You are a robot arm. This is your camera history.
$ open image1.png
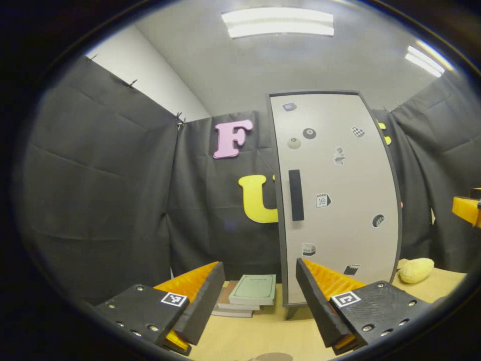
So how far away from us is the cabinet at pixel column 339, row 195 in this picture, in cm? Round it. 37 centimeters
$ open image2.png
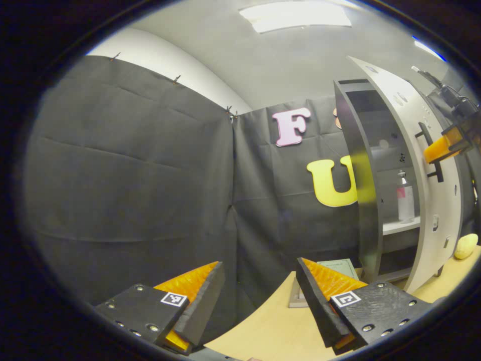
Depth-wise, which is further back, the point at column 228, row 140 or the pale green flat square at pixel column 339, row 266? the point at column 228, row 140
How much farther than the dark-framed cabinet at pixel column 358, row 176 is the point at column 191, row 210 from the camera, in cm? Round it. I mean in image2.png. 27 centimeters
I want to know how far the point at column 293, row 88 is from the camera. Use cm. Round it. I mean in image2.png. 218 centimeters
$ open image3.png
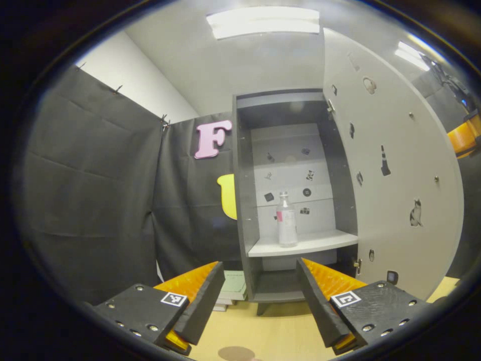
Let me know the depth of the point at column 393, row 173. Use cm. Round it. 20 centimeters
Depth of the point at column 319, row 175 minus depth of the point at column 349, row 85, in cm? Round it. 42 centimeters
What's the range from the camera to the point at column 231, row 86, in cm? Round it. 221 centimeters
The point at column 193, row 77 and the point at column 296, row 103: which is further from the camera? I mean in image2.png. the point at column 193, row 77
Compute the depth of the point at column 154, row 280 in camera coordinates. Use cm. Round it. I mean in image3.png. 81 centimeters
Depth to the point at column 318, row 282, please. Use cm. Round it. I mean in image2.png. 9 centimeters
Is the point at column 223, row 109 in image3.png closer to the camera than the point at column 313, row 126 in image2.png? nope
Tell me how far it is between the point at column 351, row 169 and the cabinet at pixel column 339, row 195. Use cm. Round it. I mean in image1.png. 10 centimeters
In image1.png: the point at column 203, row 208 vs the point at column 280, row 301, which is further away the point at column 203, row 208
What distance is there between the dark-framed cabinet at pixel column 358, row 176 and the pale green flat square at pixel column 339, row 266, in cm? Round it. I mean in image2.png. 49 centimeters
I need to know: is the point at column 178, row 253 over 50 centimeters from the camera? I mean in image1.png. yep
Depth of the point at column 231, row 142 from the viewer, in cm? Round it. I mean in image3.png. 115 centimeters
